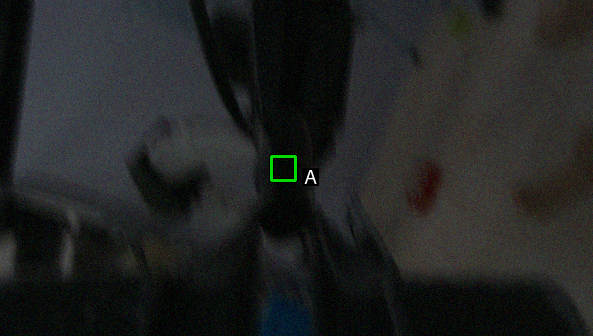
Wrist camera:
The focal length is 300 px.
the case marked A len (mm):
62
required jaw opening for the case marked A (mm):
24
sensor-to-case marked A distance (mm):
133
